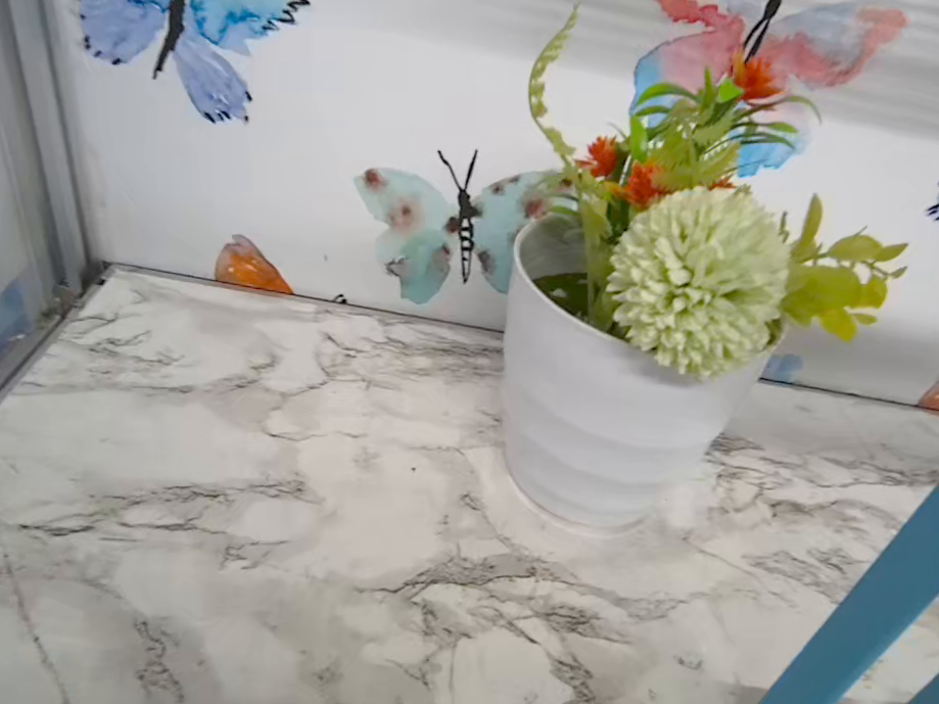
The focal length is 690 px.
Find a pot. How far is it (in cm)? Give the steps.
Position in the image: (609, 423)
Endpoints: (506, 327), (698, 460)
Size in the image = sqrt((698 - 506)**2 + (460 - 327)**2) = 234 px
Actual size ~ 10.5 cm
Depth = focal length * actual size / size in the image = 690 * 10.5 / 234 = 31.0 cm
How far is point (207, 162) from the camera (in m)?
0.460
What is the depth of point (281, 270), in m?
0.502
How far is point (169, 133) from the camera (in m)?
0.450
